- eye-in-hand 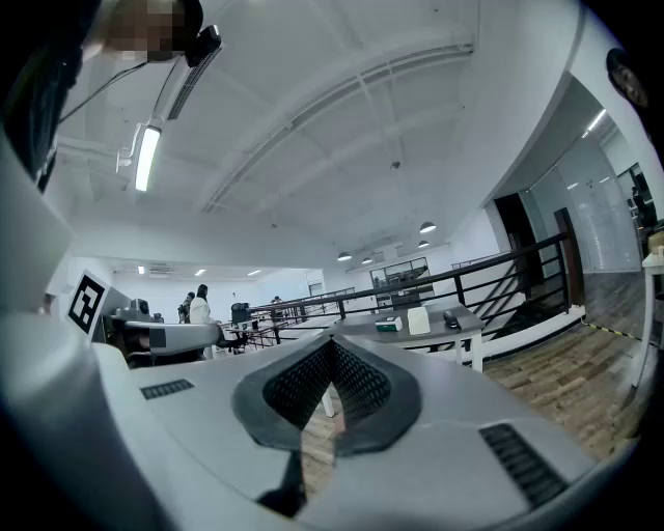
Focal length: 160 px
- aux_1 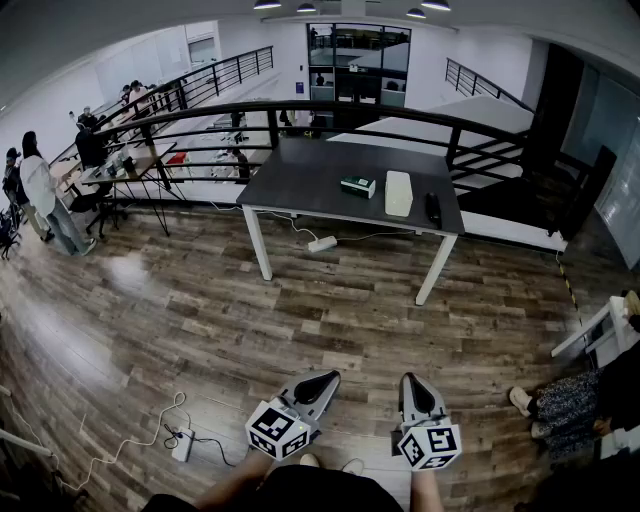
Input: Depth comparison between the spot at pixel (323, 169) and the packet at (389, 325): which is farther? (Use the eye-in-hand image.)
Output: The spot at pixel (323, 169)
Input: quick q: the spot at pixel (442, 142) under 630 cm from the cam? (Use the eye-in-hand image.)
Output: Yes
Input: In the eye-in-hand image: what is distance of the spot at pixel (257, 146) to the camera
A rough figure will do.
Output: 202 cm
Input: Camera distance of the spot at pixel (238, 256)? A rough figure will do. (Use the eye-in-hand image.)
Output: 393 cm
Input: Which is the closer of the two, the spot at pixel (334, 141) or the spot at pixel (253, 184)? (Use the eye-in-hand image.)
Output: The spot at pixel (334, 141)
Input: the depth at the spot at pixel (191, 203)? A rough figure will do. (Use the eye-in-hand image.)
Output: 281 cm
